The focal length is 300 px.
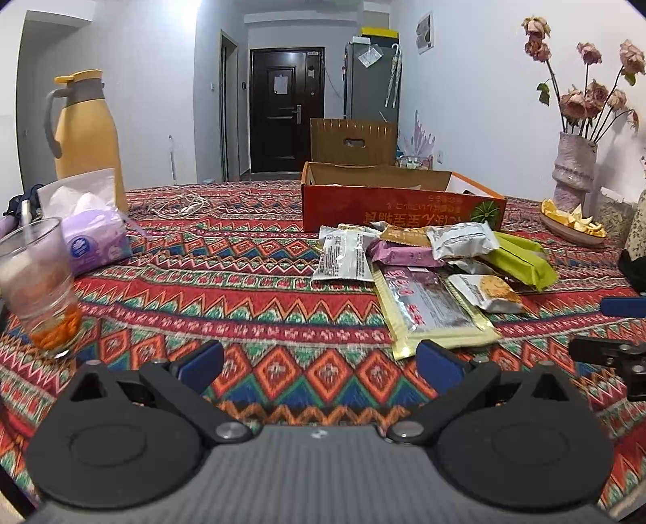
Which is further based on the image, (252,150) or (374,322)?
(252,150)

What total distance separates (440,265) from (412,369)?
0.518 feet

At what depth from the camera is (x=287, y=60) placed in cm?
390.6

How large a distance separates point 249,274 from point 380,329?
155 mm

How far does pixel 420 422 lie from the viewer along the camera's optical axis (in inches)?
2.44

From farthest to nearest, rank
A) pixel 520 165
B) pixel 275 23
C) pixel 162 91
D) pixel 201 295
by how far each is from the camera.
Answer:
pixel 275 23 > pixel 162 91 > pixel 520 165 > pixel 201 295

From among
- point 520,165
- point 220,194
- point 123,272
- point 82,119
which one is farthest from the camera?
point 520,165

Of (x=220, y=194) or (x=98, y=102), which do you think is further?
(x=220, y=194)

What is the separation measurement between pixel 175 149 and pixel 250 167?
229.8cm

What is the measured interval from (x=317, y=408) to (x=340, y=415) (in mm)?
16

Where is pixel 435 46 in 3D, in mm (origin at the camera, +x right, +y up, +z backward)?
(834, 1620, -1640)

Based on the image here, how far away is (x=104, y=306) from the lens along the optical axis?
251 mm

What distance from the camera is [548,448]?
41 mm

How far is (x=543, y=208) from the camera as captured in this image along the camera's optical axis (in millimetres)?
526

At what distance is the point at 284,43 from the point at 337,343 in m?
5.057

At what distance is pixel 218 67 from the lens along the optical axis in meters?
2.762

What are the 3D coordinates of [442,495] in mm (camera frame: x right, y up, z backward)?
(21, -40, -38)

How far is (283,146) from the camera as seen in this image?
4587mm

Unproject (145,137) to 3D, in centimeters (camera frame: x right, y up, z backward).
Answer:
(-172.2, 128.2, -238.6)

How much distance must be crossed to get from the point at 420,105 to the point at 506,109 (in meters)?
1.273

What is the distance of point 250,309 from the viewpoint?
0.267 m

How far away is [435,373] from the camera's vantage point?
115mm

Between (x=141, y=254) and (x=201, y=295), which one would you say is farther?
(x=141, y=254)
